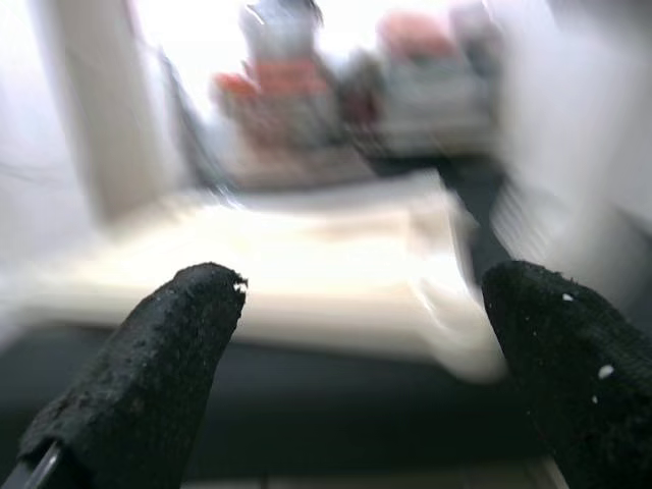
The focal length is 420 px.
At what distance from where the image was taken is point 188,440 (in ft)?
0.233

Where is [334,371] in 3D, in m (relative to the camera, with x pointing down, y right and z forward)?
(0.110, 0.005, 0.355)

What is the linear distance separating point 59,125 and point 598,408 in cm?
97.0

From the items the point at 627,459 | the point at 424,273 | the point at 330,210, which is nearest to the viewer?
the point at 627,459

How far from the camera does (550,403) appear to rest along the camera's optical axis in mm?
74

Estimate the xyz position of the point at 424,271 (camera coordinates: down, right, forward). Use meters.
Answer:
(0.034, 0.115, 0.499)

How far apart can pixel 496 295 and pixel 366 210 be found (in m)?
0.560

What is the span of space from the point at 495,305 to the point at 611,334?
1.28 inches

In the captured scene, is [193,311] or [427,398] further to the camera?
[427,398]

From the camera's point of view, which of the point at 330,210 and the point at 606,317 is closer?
the point at 606,317

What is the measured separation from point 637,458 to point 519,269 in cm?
4.0

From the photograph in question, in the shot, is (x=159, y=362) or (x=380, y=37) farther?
(x=380, y=37)

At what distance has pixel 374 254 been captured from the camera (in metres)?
0.561

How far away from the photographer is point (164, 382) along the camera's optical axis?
0.063m

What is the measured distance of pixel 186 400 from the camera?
0.070 m

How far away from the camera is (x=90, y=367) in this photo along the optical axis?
0.198 ft

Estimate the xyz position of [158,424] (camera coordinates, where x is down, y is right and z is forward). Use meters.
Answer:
(0.027, -0.026, 0.062)

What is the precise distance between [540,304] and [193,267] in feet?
0.231

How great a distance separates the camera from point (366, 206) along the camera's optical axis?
0.665 metres

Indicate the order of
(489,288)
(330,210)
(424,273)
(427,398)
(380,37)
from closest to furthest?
(489,288) → (427,398) → (424,273) → (330,210) → (380,37)

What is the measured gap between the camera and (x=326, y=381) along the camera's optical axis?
0.346 metres

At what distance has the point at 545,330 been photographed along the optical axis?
0.245ft
